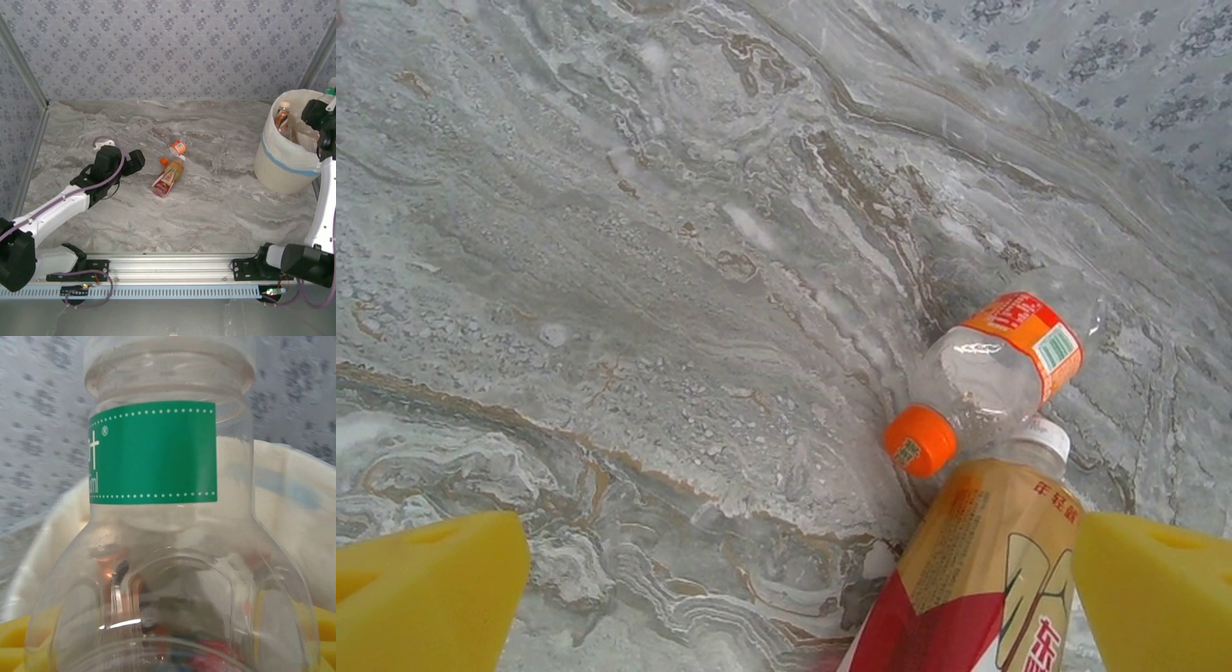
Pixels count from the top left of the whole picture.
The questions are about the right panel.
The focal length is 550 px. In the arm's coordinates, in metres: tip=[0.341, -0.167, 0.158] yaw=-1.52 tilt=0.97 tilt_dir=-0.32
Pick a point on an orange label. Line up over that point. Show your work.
Orange label: pixel (1017, 316)
Spot straight below the gripper: (623, 568)
Error right in the image ≈ 0.172 m
Error up in the image ≈ 0.123 m
Image right, in the arm's axes = (cos(yaw), sin(yaw)) = (cos(-1.52), sin(-1.52)) = (0.051, -0.999)
Image up, in the arm's axes = (-sin(yaw), cos(yaw)) = (0.999, 0.051)
Move = error right × image right + error up × image up = 0.172 × (0.051, -0.999) + 0.123 × (0.999, 0.051) = (0.132, -0.166) m
Goal = tip + move = (0.341, -0.167) + (0.132, -0.166) = (0.473, -0.333) m
Distance to move = √(0.132² + (-0.166)²) = 0.212 m
Lined up to begin with (within 0.02 m)? 0.212 ≥ 0.02, so no
